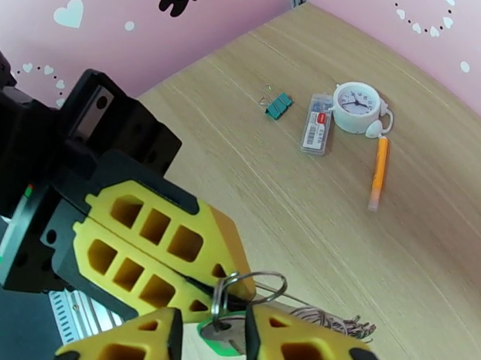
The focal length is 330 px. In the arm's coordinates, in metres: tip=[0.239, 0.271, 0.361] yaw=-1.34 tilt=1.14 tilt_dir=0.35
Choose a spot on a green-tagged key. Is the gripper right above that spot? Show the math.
Green-tagged key: pixel (224, 339)
Where the gripper would land: (219, 321)
Offset right in the image ~ -0.002 m
Offset up in the image ~ -0.004 m
Image right, in the arm's axes = (cos(yaw), sin(yaw)) = (cos(-1.34), sin(-1.34)) = (0.229, -0.973)
Image up, in the arm's axes = (-sin(yaw), cos(yaw)) = (0.973, 0.229)
Move = offset right * image right + offset up * image up = -0.002 * (0.229, -0.973) + (-0.004) * (0.973, 0.229) = (-0.004, 0.001) m
Goal = tip + move = (0.239, 0.271) + (-0.004, 0.001) = (0.235, 0.272) m
Distance to move = sqrt((-0.004)**2 + 0.001**2) = 0.004 m
Lined up (within 0.02 m)? 0.004 < 0.02, so yes
